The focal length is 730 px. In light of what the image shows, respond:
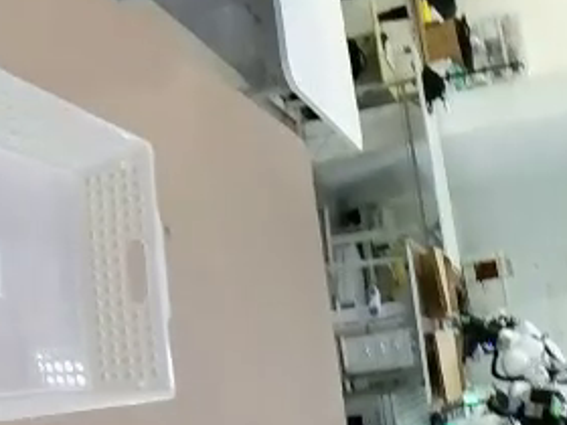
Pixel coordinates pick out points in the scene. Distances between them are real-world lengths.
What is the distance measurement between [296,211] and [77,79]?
0.592 m

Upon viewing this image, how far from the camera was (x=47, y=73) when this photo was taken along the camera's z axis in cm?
60.9

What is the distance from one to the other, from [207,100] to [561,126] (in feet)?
12.856

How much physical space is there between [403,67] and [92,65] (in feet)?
12.783

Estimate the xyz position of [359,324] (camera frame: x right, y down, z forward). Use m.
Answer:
(0.322, 0.482, 3.116)

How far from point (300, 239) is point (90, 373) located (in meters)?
0.628

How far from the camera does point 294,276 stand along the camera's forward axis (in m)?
1.122

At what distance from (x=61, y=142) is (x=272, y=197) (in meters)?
0.558

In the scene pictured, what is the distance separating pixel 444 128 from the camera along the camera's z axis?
14.833 feet

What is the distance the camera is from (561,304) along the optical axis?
15.366ft

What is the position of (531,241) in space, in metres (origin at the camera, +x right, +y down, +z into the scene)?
(1.674, 0.189, 4.772)

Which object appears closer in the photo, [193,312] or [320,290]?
[193,312]

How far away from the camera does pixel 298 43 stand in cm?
144.3

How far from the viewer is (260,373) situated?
932 millimetres

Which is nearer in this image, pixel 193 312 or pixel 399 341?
pixel 193 312

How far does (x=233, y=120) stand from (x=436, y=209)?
2.976 meters

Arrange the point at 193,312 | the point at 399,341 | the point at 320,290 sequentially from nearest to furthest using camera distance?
1. the point at 193,312
2. the point at 320,290
3. the point at 399,341

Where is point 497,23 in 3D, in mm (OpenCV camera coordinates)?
(1334, -1227, 4447)

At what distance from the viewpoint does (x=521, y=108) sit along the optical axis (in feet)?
14.188

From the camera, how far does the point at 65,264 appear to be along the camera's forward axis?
0.591 metres

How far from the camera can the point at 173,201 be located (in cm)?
79.9

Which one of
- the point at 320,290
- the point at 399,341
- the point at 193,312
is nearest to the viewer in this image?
the point at 193,312
